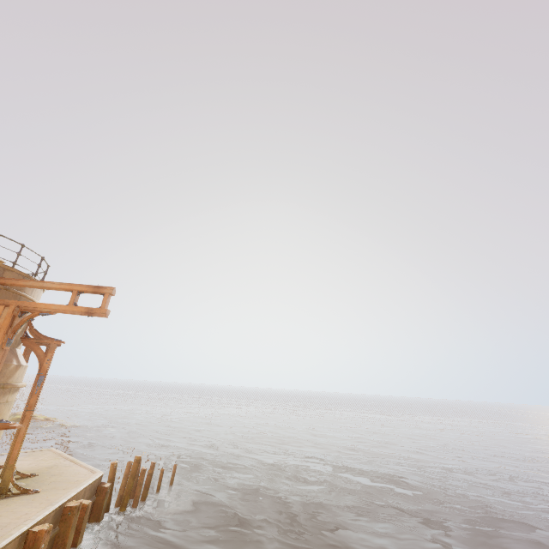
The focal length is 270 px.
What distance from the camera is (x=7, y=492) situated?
902cm

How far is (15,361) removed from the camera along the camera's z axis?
9.52 meters

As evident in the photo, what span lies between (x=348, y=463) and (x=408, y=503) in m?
9.43

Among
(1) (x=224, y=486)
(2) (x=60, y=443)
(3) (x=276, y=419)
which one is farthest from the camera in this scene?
(3) (x=276, y=419)

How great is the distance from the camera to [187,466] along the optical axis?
2184cm

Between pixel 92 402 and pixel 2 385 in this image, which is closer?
pixel 2 385

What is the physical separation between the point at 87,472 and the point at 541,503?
27809 millimetres

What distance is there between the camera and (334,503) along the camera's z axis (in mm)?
16438

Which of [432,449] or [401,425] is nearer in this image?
[432,449]

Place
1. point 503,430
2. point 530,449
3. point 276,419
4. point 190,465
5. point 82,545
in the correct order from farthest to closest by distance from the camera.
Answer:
point 503,430, point 276,419, point 530,449, point 190,465, point 82,545

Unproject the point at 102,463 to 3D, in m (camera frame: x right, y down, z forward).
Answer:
(-13.28, 14.60, 21.19)

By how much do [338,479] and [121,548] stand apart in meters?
15.7

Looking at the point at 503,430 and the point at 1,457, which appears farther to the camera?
the point at 503,430

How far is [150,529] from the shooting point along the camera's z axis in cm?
1228

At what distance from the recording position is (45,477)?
35.3 ft

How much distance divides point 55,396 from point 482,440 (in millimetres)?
104508

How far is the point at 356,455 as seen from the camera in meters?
29.4

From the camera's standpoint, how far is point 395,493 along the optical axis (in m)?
18.6

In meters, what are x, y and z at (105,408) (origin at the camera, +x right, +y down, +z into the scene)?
(-35.57, 28.18, 57.62)

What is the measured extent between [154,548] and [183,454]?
52.4ft

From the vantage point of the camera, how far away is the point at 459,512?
53.1 ft

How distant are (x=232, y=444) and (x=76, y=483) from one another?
76.4 feet

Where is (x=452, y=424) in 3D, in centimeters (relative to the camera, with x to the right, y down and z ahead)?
(4596, 3865, 7088)
